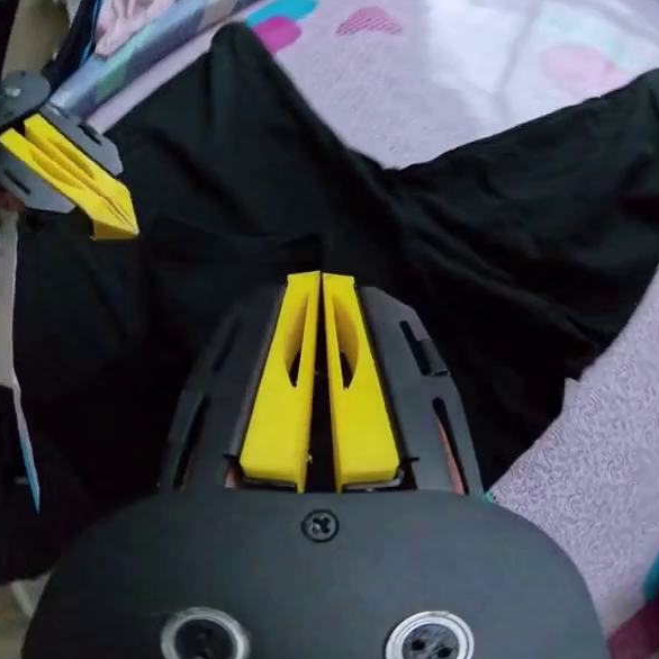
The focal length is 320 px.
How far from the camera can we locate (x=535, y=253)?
0.205m

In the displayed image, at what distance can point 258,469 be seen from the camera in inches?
2.47

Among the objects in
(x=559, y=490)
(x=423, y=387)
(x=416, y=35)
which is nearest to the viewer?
(x=423, y=387)

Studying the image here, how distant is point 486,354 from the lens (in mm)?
209

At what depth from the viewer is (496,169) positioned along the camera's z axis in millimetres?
222

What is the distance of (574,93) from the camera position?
20.6 centimetres

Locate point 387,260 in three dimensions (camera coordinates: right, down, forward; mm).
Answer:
(45, -52, 236)

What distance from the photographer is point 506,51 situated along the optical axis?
9.13 inches

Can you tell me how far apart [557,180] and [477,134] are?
0.270 feet

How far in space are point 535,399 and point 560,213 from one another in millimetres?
144

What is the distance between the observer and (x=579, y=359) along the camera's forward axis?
18.9 cm

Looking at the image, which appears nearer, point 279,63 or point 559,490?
point 559,490

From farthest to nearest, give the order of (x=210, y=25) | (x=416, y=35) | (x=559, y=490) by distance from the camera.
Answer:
(x=210, y=25), (x=416, y=35), (x=559, y=490)

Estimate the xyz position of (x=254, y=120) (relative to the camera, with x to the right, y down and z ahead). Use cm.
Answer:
(-8.3, -22.9, 29.6)

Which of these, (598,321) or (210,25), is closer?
(598,321)

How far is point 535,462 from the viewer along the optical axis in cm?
18.8

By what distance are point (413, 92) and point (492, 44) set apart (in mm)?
135

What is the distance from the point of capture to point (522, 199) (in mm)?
212

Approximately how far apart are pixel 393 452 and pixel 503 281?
0.192 meters

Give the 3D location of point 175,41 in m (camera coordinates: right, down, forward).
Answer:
(-0.287, -0.525, 0.385)

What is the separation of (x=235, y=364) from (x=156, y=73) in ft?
2.092

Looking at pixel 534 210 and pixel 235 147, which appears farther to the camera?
pixel 235 147

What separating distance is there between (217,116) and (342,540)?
1.359 ft
